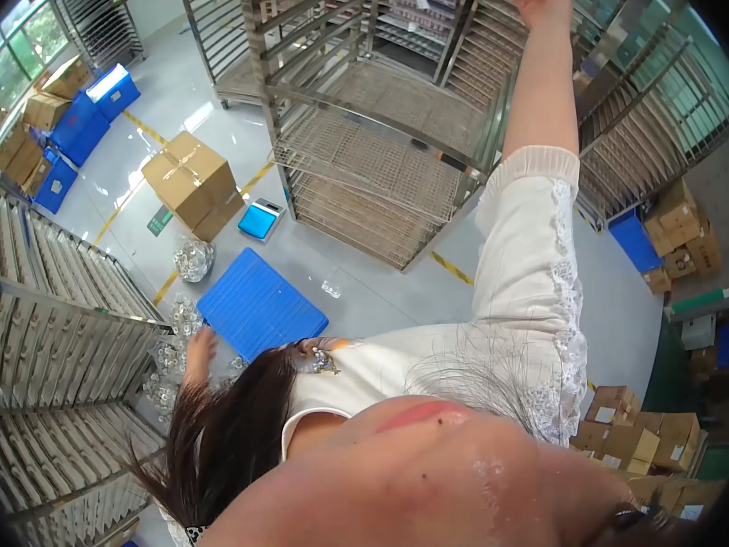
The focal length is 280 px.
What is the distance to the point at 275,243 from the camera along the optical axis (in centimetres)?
139.0

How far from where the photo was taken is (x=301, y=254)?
139.7 centimetres

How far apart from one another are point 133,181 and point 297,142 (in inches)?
90.28

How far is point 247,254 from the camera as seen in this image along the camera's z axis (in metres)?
1.15

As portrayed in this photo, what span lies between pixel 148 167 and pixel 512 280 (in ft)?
4.86

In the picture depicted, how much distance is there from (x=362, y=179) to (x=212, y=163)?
73.8cm

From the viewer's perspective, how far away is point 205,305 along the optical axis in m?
1.09

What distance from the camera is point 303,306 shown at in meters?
1.15

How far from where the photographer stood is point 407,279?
136.0 cm

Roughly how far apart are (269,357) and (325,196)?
97.0 centimetres

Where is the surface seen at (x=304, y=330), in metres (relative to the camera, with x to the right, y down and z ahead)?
(-0.249, 0.238, 1.132)

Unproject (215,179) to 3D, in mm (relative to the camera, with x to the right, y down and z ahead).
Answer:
(-662, -420, 1081)

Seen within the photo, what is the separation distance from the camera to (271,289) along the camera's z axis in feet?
3.73

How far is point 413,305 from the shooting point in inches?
53.74

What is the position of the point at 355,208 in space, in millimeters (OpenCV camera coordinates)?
(-34, -266, 1136)

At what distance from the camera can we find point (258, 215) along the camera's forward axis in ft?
4.49
